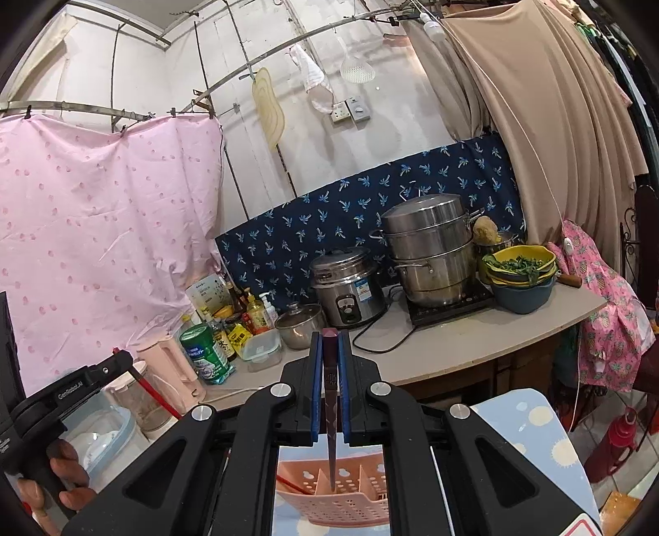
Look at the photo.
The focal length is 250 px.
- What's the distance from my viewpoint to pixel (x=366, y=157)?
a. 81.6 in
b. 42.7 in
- b.
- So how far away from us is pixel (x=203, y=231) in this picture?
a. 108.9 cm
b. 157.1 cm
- a.
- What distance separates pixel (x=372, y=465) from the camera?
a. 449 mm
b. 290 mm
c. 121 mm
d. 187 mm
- b.
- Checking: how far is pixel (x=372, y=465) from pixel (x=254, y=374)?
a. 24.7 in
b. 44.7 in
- a.
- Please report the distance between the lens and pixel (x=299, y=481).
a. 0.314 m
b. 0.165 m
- a.
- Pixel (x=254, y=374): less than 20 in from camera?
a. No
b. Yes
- a.
